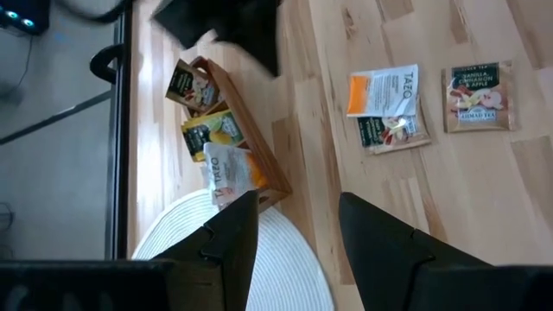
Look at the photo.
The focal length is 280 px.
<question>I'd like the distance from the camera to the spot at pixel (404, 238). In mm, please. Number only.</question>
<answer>70</answer>
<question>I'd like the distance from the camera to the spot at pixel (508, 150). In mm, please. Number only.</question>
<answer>287</answer>
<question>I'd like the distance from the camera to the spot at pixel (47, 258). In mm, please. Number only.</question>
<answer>2083</answer>
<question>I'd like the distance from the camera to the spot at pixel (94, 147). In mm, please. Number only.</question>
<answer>2112</answer>
